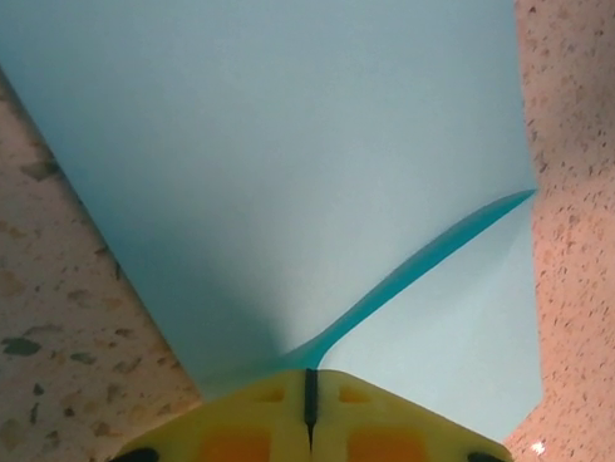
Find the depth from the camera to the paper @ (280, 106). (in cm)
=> 8.3cm.
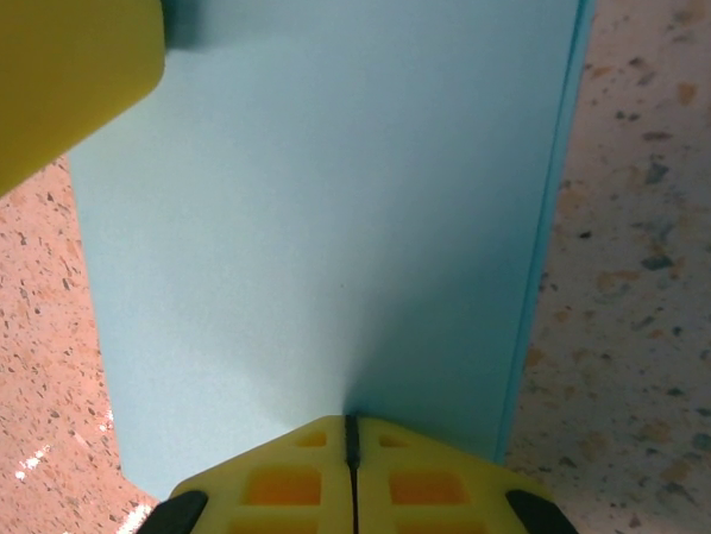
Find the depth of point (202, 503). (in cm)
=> 6.0cm.
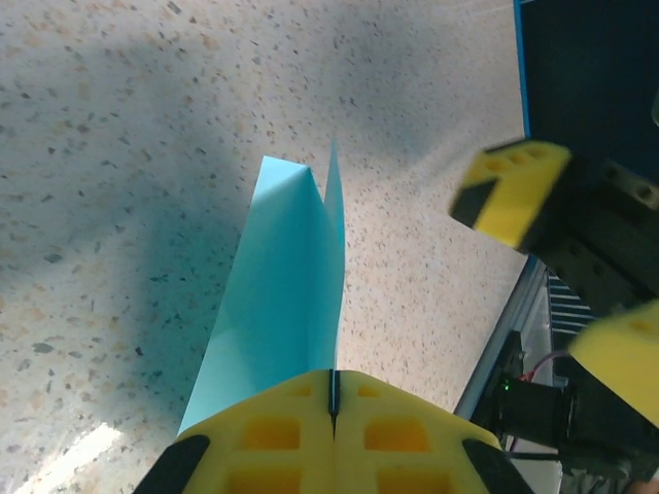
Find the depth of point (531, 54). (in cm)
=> 56.3cm.
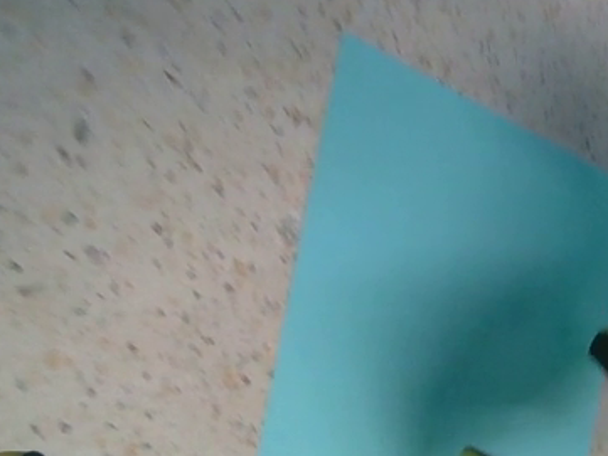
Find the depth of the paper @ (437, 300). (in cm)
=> 23.2cm.
